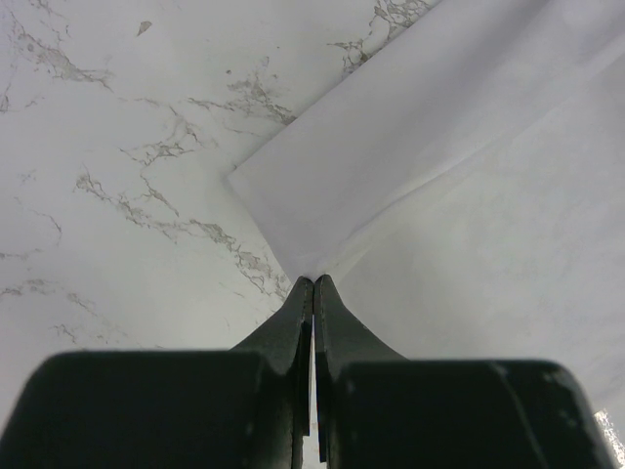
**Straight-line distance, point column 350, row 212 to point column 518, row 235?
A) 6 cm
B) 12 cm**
B

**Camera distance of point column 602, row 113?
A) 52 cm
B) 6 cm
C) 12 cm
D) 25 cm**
D

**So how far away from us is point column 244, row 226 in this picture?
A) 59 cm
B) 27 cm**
B

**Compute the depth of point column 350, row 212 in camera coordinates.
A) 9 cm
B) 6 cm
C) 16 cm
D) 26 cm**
D

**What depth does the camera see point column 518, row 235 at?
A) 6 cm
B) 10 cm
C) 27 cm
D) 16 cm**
C

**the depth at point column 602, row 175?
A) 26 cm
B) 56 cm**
A

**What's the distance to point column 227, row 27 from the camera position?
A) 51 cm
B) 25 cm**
B

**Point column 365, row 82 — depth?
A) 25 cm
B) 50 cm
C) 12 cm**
A

